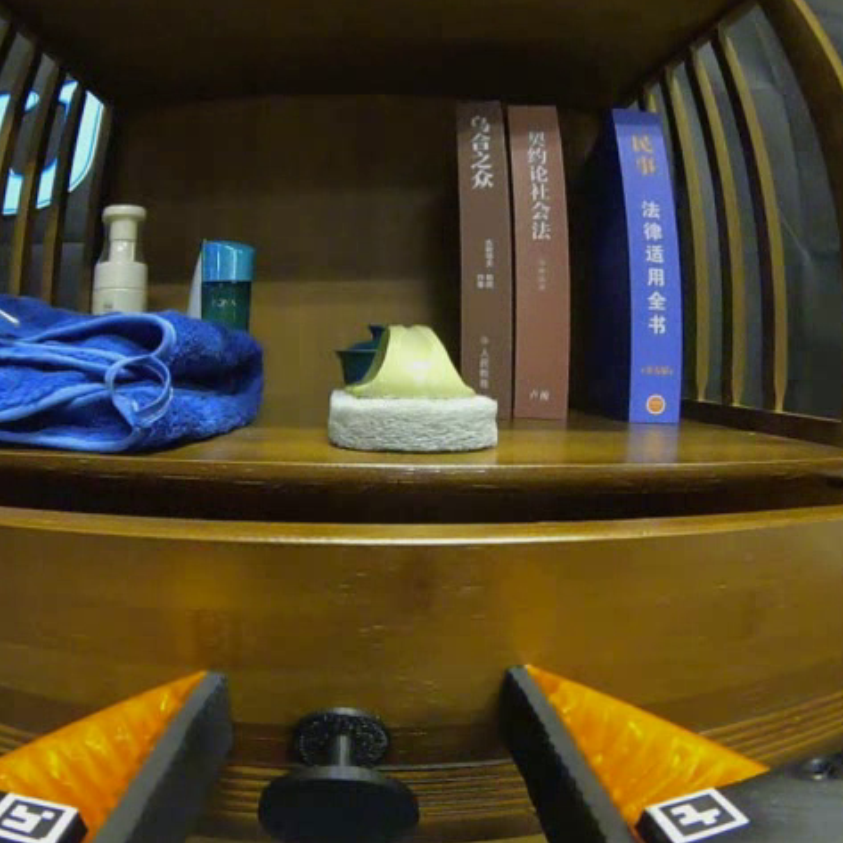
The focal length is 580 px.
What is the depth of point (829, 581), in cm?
14.5
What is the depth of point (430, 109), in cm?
49.4
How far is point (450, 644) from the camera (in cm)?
14.2
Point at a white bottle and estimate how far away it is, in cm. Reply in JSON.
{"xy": [122, 277], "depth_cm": 39.6}
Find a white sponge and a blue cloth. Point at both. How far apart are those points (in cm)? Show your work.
White sponge: pixel (407, 425), depth ≈ 22.5 cm
Blue cloth: pixel (20, 371), depth ≈ 21.0 cm
Gap across the image ≈ 16.1 cm
Depth gap = 22.5 − 21.0 = 1.5 cm
Distance = √(gap across the image² + depth gap²) = √(16.1² + 1.5²) = 16.2 cm
